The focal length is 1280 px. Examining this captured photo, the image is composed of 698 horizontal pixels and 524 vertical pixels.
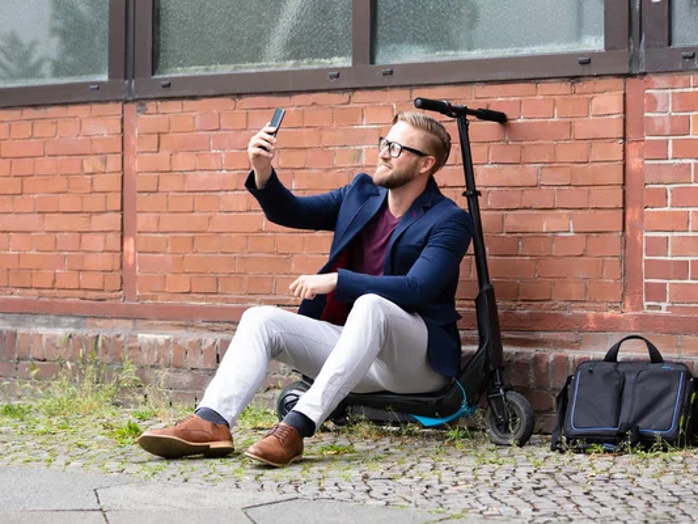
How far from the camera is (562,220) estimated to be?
5990 mm

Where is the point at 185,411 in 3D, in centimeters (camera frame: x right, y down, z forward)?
(-84, 77, 655)

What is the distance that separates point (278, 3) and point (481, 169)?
150 centimetres

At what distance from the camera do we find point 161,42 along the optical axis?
23.2ft

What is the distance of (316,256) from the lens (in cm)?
659

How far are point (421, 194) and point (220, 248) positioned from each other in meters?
1.50

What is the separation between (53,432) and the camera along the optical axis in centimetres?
593

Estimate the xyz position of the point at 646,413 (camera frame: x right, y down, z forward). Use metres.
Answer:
(1.24, 0.63, 5.34)

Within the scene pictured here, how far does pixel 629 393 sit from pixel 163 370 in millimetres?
2655

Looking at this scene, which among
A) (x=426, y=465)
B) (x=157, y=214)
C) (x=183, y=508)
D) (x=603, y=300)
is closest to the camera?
(x=183, y=508)

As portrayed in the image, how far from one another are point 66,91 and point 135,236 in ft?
3.08

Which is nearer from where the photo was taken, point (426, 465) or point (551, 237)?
point (426, 465)

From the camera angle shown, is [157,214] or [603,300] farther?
[157,214]

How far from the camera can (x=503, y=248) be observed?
240 inches

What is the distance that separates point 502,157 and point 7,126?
10.0ft

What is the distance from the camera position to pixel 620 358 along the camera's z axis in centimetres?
582

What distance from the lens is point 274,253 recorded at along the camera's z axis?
671 cm

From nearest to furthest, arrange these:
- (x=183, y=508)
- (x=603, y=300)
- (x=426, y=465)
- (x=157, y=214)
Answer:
(x=183, y=508) < (x=426, y=465) < (x=603, y=300) < (x=157, y=214)

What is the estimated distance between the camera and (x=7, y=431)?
6031 millimetres

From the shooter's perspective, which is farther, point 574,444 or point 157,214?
point 157,214

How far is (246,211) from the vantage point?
6787 mm

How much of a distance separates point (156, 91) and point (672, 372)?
3.22 meters

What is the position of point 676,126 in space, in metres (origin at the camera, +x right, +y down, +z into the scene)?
(1.48, -0.61, 5.78)
